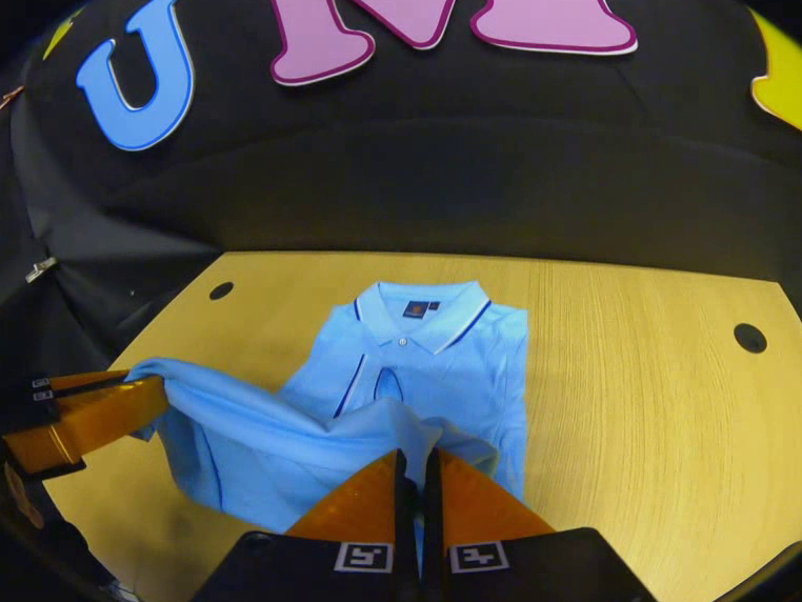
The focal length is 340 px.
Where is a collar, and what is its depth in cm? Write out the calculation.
Position in the image: (461, 297)
Endpoints: (357, 318), (479, 317)
Apparent span = √((479 − 357)² + (318 − 317)²) = 122 px
Actual span ≈ 15.3 cm
Depth = focal length × actual span ÷ apparent span = 340 × 15.3 ÷ 122 = 42.6 cm
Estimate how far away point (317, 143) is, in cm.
35.4
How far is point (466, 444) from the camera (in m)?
0.150
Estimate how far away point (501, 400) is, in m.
0.294
